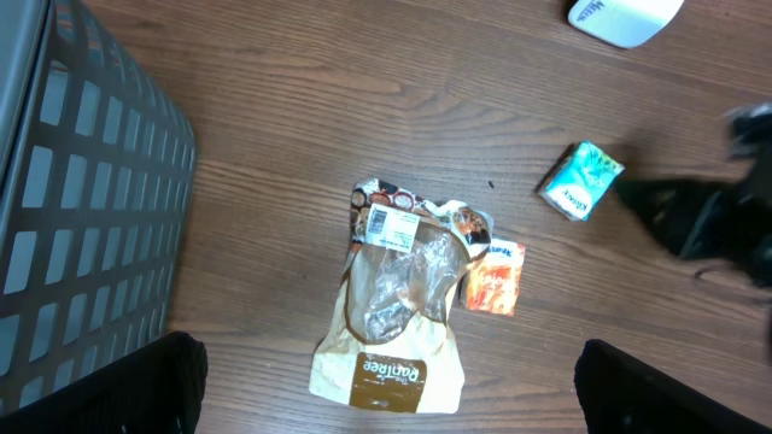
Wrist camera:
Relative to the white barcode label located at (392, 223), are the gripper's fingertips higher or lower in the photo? lower
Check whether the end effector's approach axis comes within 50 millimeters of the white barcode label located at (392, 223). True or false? false
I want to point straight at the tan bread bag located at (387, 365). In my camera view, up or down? down
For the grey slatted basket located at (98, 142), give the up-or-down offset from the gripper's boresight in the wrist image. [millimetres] up 18 millimeters
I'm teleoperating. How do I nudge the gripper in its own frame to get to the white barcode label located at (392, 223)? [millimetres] right 4 millimeters / down 99 millimeters / forward 267 millimeters
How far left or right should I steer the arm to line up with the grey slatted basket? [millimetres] left 153 millimeters
